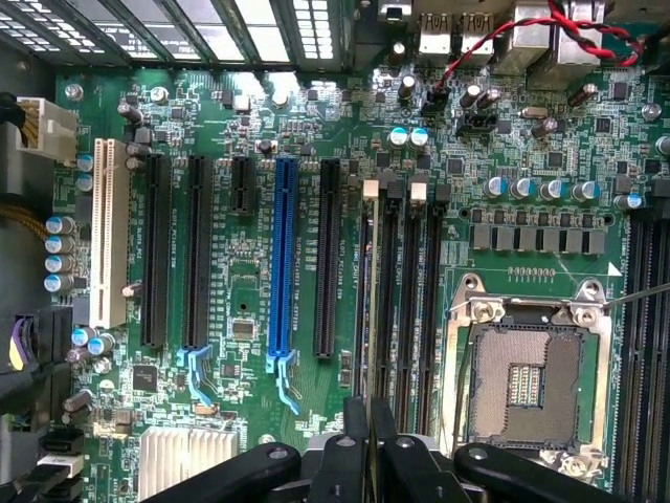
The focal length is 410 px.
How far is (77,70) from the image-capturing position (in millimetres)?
197

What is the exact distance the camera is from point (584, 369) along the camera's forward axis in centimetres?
19.3

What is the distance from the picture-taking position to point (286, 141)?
0.196 metres

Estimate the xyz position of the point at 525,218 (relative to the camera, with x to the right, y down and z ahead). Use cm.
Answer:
(8.9, -1.8, 19.1)

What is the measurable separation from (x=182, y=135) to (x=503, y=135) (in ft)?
0.498

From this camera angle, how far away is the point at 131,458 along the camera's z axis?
203mm

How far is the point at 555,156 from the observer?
0.190 m

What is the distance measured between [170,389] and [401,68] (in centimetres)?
19.0

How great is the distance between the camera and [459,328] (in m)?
0.194

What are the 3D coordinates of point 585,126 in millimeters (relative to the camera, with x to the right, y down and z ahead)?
(117, -60, 190)

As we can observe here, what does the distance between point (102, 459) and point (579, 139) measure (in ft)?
0.912

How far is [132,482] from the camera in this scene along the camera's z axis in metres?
0.203

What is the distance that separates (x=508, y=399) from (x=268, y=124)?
173 mm

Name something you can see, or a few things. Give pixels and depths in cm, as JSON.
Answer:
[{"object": "CPU socket", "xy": [525, 368], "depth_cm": 19.3}]

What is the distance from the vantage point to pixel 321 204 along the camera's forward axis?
0.189m
